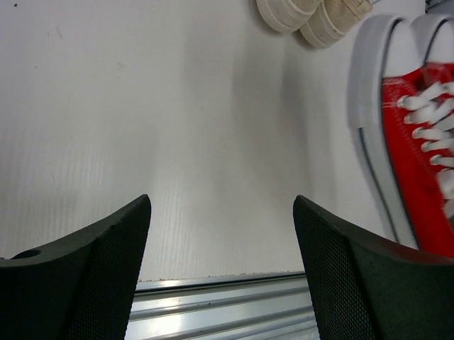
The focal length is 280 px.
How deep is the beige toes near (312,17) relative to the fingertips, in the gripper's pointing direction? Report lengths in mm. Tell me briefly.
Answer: Estimated 336 millimeters.
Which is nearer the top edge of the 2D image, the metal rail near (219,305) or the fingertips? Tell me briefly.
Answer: The fingertips are closer to the top edge than the metal rail near (219,305).
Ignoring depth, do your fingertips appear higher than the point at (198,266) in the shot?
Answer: Yes.
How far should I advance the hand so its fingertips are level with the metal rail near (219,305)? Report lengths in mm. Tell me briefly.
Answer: Roughly 7 millimeters ahead of the tips.
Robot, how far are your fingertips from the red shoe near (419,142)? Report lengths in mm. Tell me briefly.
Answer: My estimate: 184 millimeters.
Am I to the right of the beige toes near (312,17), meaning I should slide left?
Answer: no
